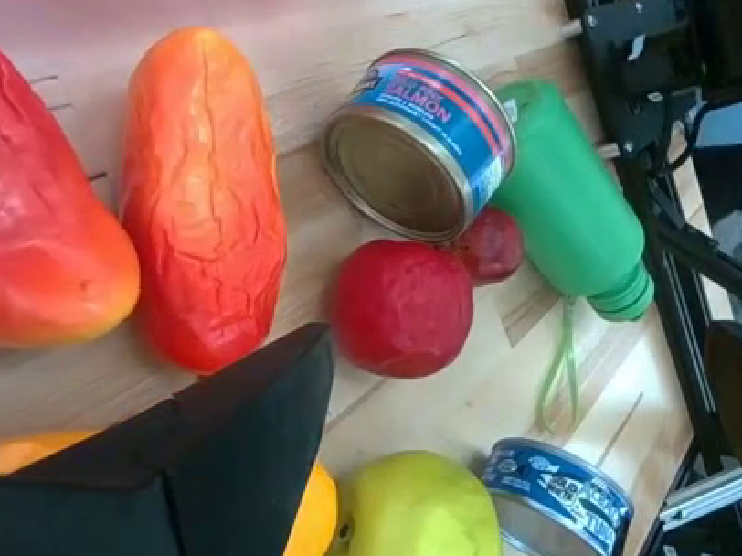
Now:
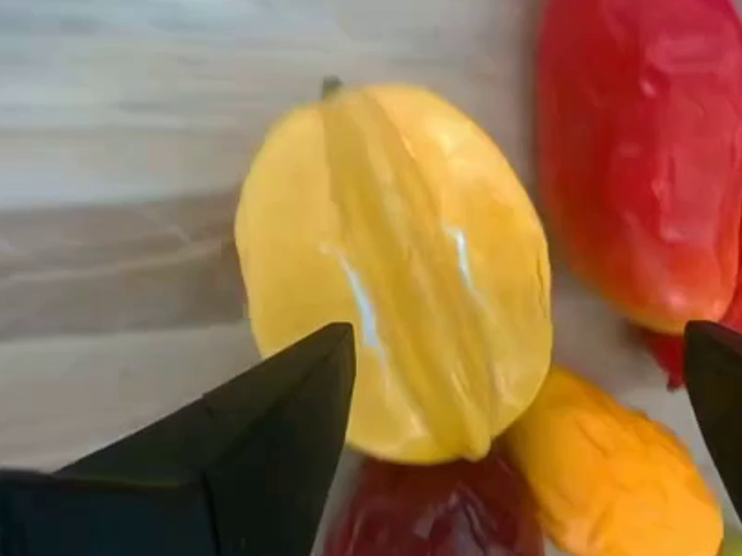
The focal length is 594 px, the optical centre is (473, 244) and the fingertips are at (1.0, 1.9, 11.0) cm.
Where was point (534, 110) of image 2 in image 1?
out of view
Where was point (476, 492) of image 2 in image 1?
out of view
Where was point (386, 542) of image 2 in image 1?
out of view
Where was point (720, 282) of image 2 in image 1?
[96, 263]
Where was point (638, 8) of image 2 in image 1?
out of view
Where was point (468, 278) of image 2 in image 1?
out of view
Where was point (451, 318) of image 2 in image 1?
out of view
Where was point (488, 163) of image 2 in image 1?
out of view
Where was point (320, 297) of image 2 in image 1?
out of view
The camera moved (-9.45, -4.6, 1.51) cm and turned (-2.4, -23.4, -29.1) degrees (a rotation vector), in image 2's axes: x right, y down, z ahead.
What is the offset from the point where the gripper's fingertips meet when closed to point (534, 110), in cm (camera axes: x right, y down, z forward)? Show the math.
In image 1: out of view, so can't triangulate
Depth by eye: about 19.7 cm
Right of the camera = (x - centre x) * depth / focal length = (534 - 473) * 19.7 / 594 = 2.0 cm
Down from the camera = (y - centre y) * depth / focal length = (110 - 244) * 19.7 / 594 = -4.4 cm
Offset = (right, down, depth) - fingertips = (2.0, -4.4, 19.7) - (1.0, 1.9, 11.0) = (1.0, -6.3, 8.7) cm
Between the fingers? no
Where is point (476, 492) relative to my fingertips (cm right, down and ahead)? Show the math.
In image 1: out of view, so can't triangulate
Depth by eye: about 16.6 cm
Right of the camera = (x - centre x) * depth / focal length = (476 - 473) * 16.6 / 594 = 0.1 cm
Down from the camera = (y - centre y) * depth / focal length = (492 - 244) * 16.6 / 594 = 6.9 cm
Offset = (right, down, depth) - fingertips = (0.1, 6.9, 16.6) - (1.0, 1.9, 11.0) = (-0.9, 5.0, 5.6) cm
Between the fingers? no
